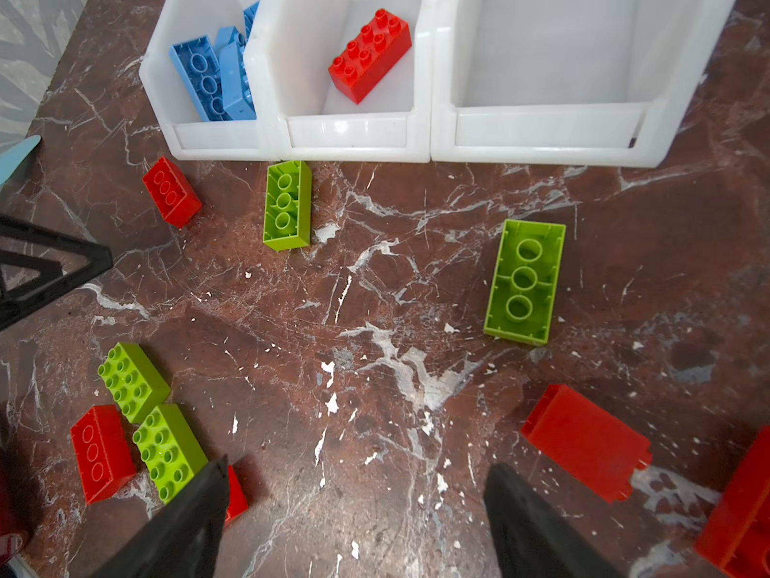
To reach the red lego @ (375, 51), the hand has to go right.
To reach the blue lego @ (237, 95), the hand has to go left.
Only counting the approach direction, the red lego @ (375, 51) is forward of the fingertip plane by 9.9 inches.
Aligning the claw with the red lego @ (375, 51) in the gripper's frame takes 0.9 inches right and 5.1 inches up.
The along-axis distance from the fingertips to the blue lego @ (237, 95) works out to 9.6 inches.
